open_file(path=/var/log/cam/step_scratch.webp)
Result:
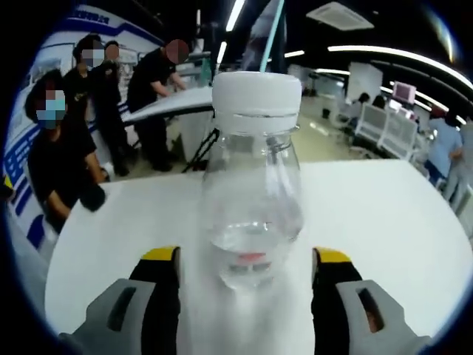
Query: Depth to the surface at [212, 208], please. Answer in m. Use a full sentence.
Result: The scene depth at the surface at [212, 208] is 0.07m.
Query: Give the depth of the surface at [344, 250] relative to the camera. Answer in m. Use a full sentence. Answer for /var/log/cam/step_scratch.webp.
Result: The distance between the lens and the surface at [344, 250] is 0.17m.
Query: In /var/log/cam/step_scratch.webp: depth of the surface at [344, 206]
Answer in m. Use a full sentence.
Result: From the lens, the surface at [344, 206] is about 0.23m away.
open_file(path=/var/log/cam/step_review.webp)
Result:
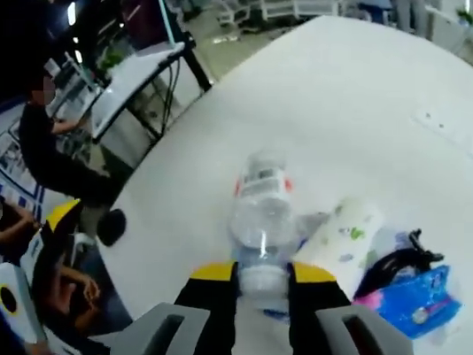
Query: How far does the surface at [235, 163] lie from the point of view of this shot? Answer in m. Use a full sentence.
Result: The surface at [235, 163] sits 0.29m from the camera.
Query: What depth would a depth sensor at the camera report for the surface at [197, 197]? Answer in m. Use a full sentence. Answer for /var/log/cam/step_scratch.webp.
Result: The depth of the surface at [197, 197] is 0.25m.
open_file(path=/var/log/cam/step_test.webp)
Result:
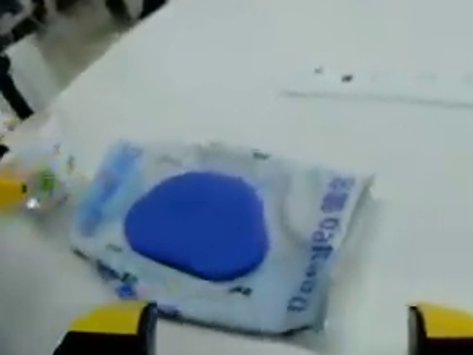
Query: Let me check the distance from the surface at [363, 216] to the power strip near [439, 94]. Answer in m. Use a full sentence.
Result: The estimated distance from the power strip near [439, 94] to the surface at [363, 216] is 0.13m.
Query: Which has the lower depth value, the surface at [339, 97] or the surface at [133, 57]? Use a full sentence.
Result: Checking the surface at [339, 97] against the surface at [133, 57], the one with less depth is the surface at [339, 97].
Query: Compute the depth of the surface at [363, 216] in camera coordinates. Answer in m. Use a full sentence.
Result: From the lens, the surface at [363, 216] is about 0.20m away.
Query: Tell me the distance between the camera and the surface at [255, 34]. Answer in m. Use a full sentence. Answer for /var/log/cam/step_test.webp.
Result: The z-distance from the camera to the surface at [255, 34] is 0.43m.
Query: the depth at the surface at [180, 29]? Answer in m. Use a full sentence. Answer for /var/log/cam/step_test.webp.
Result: The camera is separated from the surface at [180, 29] by 0.55m.
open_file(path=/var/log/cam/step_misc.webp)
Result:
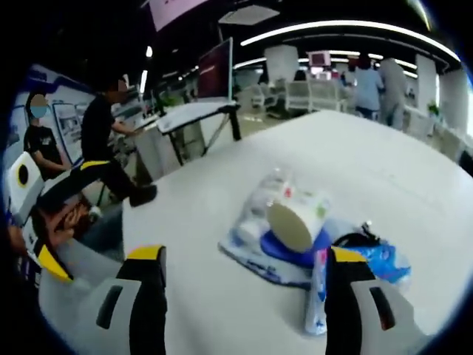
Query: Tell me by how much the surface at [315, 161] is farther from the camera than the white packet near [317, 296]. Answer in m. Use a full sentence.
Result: The depth of the surface at [315, 161] exceeds that of the white packet near [317, 296] by 0.28m.
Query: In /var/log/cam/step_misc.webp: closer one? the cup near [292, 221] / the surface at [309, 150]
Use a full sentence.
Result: Looking at the cup near [292, 221] and the surface at [309, 150], the camera sits closer to the cup near [292, 221].
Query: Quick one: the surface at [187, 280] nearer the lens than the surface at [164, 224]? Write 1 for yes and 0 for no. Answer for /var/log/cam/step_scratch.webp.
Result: 1
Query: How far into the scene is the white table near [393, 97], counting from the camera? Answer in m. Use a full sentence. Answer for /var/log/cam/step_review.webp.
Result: The estimated depth of the white table near [393, 97] from the camera is 0.24m.
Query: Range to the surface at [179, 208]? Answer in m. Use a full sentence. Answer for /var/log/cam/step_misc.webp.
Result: Seen from the camera, the surface at [179, 208] lies at a depth of 0.32m.
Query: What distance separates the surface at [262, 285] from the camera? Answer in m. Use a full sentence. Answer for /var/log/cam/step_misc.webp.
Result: The camera sees the surface at [262, 285] at a depth of 0.17m.
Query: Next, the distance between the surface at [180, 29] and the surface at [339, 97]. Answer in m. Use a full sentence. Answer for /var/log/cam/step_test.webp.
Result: Between the surface at [180, 29] and the surface at [339, 97], the distance is 0.38m.
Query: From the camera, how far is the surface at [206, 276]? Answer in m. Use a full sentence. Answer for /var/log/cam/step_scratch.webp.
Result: The distance from the camera to the surface at [206, 276] is 0.15m.
